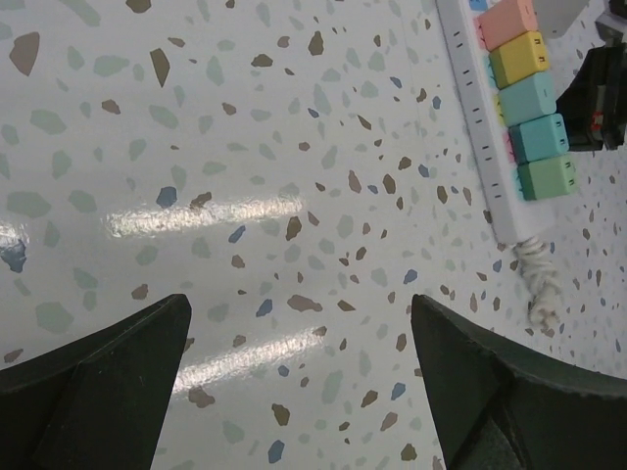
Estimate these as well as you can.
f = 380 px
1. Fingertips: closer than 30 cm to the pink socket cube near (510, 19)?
nope
